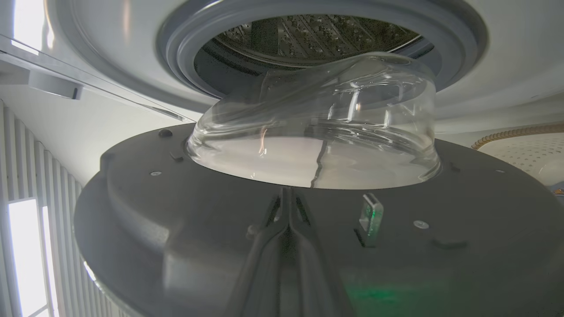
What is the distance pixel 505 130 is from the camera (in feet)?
1.196

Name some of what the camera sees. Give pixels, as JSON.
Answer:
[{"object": "washing machine door", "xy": [317, 158]}]
